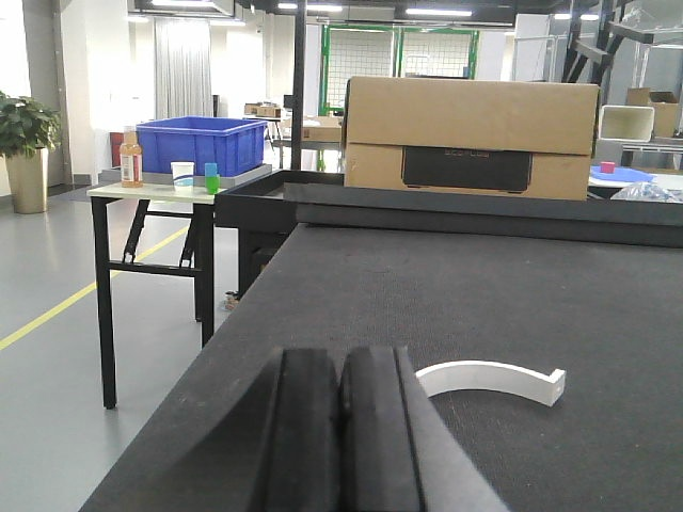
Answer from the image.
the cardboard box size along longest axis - 50 centimeters
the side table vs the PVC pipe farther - the side table
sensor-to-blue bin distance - 186 centimeters
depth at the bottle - 178 centimeters
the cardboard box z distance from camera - 107 centimeters
